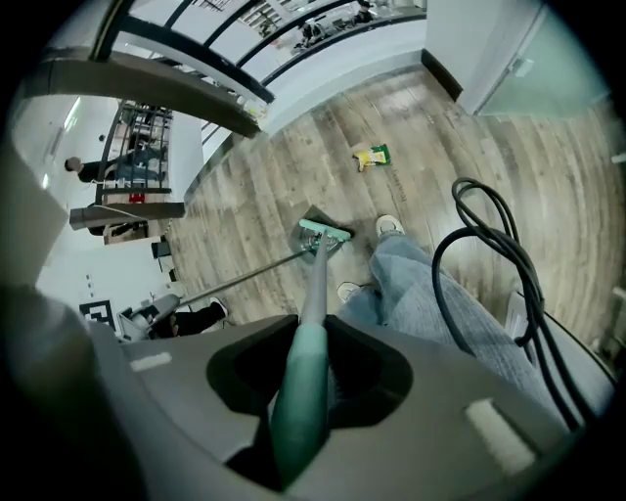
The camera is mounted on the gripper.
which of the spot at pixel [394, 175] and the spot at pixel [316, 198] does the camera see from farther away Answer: the spot at pixel [316, 198]
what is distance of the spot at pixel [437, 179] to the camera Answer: approx. 511 mm
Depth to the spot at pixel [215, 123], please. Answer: approx. 620 mm
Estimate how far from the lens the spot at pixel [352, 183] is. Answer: approx. 679 mm
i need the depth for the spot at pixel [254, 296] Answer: approx. 1127 mm
